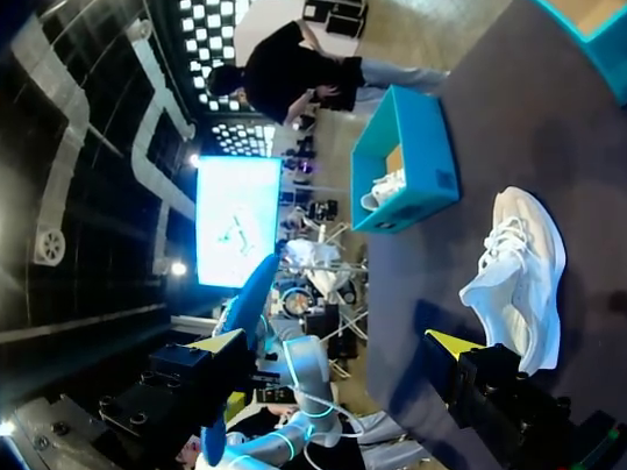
1. Say how far the surface at (318, 159) is from the surface at (329, 319). Report lengths in m. Answer in JSON.
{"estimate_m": 4.82}
2. Say how far the surface at (355, 297) is from the surface at (373, 150). Report lengths in m. Answer in JSON.
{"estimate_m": 2.81}
3. Say how far the surface at (501, 323) is from the surface at (353, 319). Report lengths in m. Answer in JSON.
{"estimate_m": 2.87}
4. What's the distance to the surface at (501, 323) from the camera position (m)? Answer in JSON.
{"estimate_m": 0.25}
5. Work out how far the surface at (353, 319) is from the camera's viewpoint. Report lengths in m. Answer in JSON.
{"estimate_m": 2.95}
6. Give me the depth of the surface at (318, 159). Report lengths in m. Answer in JSON.
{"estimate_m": 6.45}
